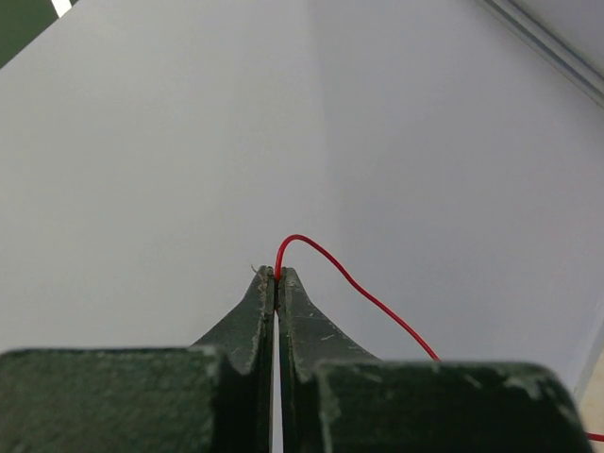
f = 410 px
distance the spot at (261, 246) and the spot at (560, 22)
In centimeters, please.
64.0 centimeters
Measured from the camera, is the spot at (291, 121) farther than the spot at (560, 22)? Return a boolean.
false
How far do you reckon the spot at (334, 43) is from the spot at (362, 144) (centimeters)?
17.3 centimeters
